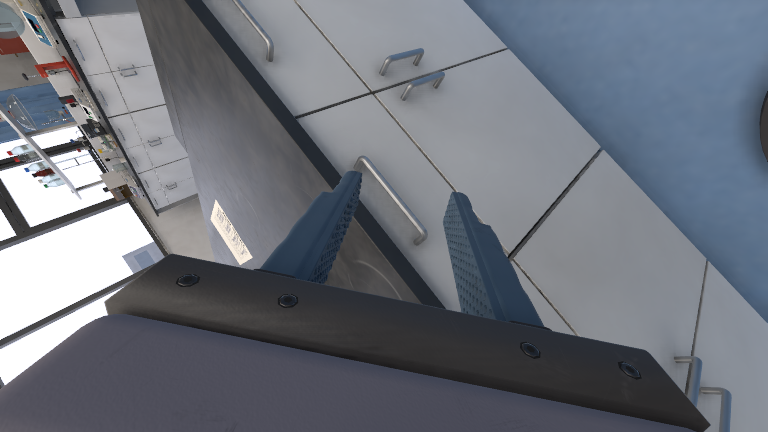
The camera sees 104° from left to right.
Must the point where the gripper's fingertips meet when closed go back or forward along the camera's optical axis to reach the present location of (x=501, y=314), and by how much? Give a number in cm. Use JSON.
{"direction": "back", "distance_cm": 10.9}

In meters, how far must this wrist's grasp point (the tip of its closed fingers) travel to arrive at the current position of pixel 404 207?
0.201

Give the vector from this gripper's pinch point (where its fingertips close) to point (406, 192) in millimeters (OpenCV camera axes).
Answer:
(21, -24, 256)

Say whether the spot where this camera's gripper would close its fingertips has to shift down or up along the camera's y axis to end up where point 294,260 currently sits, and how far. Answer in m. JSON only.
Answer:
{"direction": "down", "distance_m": 0.027}

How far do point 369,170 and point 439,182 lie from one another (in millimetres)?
138

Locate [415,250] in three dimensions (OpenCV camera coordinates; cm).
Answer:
(4.4, 4.8, 42.4)

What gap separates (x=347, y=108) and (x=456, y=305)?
346 millimetres

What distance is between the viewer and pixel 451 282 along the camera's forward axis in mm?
423

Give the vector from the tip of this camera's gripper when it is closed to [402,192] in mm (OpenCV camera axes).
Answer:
(15, -23, 253)

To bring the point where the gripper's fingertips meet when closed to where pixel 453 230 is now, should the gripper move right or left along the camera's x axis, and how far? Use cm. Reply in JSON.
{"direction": "right", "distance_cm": 2.6}

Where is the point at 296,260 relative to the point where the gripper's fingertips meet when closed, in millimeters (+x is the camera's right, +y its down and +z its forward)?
(-43, 27, -105)

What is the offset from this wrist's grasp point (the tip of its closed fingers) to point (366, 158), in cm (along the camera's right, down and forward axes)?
(-3.8, -6.7, 21.1)

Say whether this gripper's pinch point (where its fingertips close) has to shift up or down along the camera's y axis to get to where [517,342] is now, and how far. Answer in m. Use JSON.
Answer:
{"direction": "down", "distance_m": 0.043}

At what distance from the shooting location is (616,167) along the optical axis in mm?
768

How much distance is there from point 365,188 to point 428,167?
12.9 cm

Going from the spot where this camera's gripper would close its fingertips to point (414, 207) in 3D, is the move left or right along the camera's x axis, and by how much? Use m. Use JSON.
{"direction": "right", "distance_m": 0.033}

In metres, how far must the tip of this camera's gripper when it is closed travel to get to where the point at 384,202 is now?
0.232

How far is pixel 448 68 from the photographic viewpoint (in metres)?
0.676

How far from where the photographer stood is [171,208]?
4.348m

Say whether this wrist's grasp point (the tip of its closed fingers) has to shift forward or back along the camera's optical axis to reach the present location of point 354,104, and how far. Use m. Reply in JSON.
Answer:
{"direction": "forward", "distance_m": 0.295}
